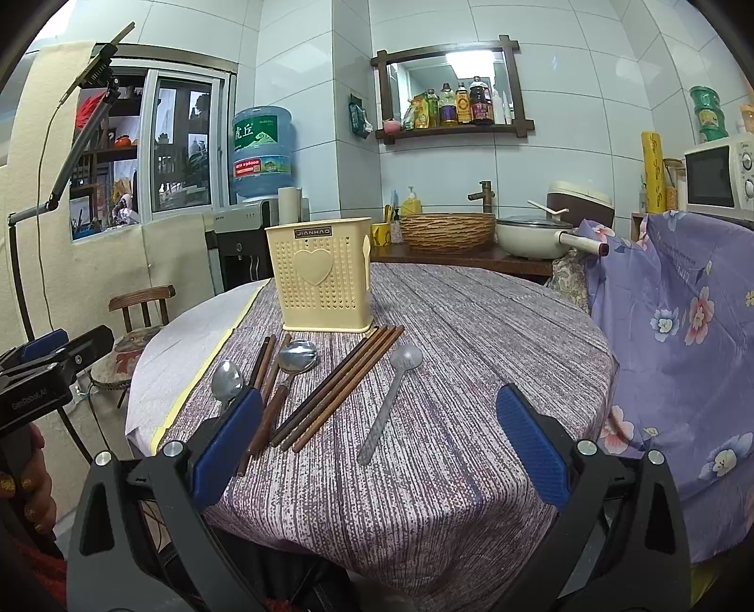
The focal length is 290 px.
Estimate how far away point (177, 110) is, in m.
0.832
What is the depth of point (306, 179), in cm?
113.6
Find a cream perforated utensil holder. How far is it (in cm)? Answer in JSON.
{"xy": [320, 260], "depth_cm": 37.5}
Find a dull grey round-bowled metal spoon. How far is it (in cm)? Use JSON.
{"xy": [406, 358], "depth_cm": 30.2}
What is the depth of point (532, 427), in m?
0.078
